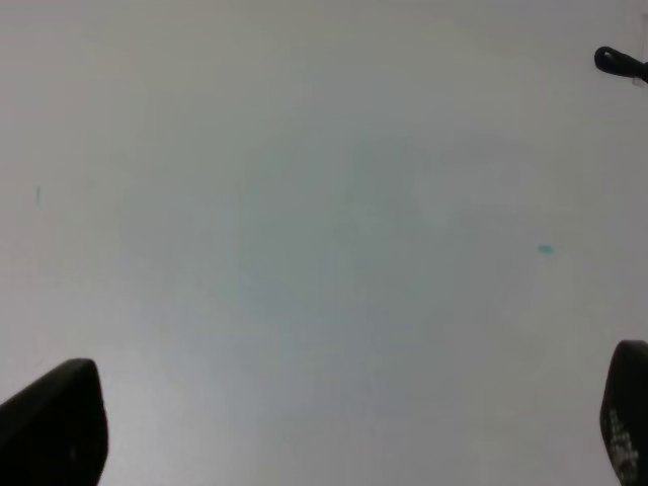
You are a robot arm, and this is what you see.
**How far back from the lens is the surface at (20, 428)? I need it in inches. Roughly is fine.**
4

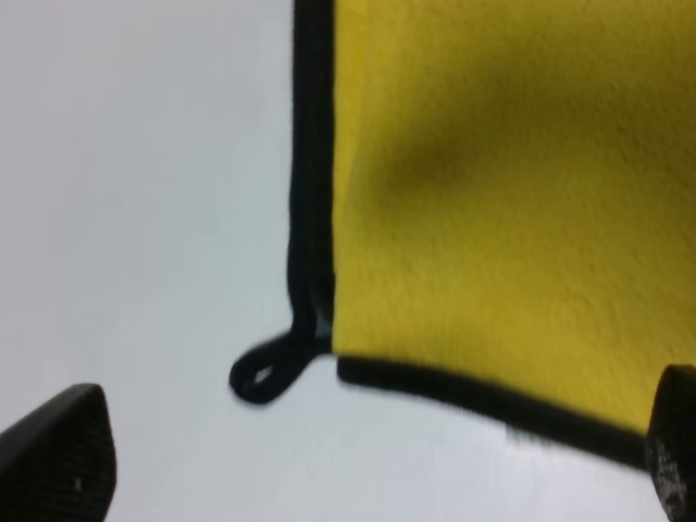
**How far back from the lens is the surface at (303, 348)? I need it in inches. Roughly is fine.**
8

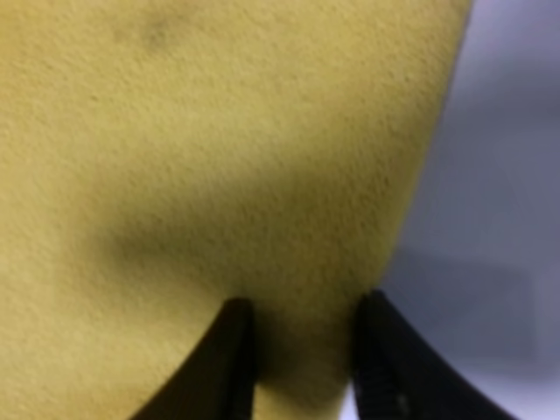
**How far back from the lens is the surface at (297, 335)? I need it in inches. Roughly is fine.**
5

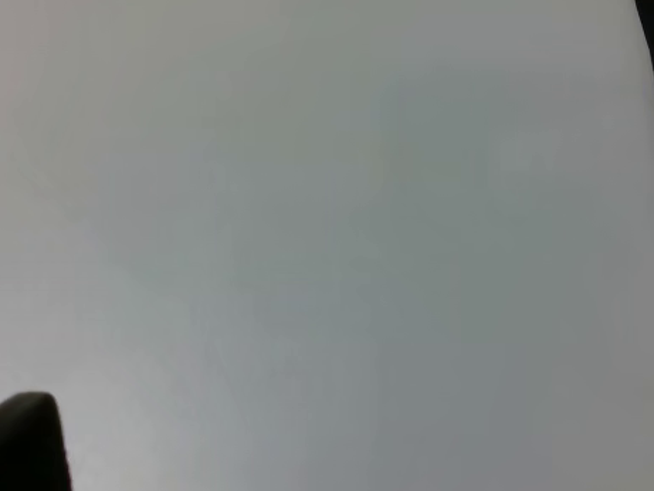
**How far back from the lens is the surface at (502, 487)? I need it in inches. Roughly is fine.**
12

